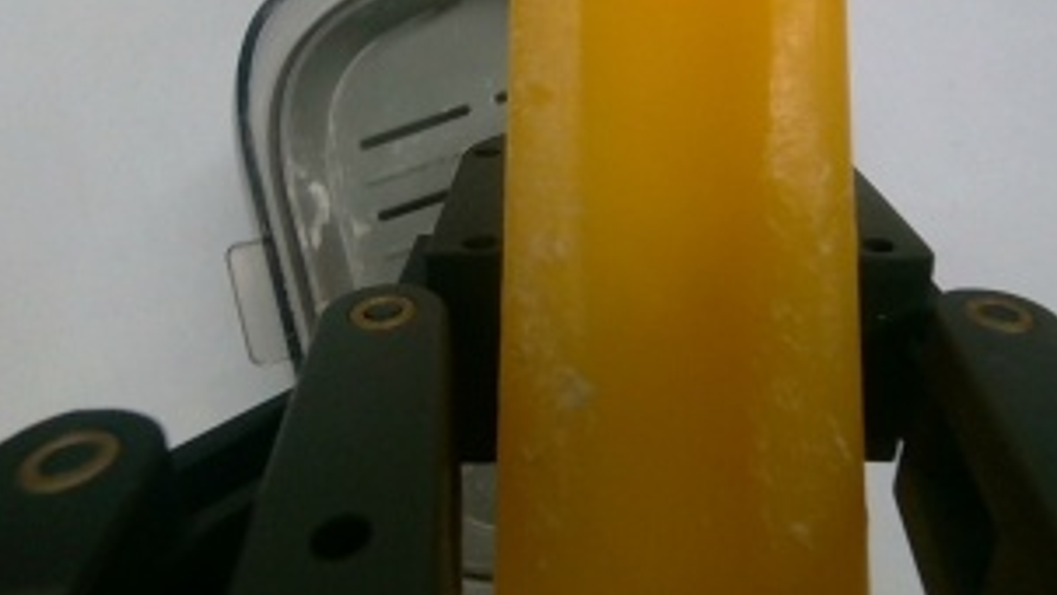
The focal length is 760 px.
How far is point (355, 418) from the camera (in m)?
0.064
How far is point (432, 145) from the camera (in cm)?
16.2
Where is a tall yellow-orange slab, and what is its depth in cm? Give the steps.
Position in the image: (684, 512)
Opposite edges: (509, 213), (852, 213)
Size in the image = 852 - 509 = 343 px
Physical size ≈ 3.4 cm
Depth = focal length · physical size / size in the image = 760 · 3.4 / 343 = 7.5 cm
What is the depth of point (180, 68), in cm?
18.7
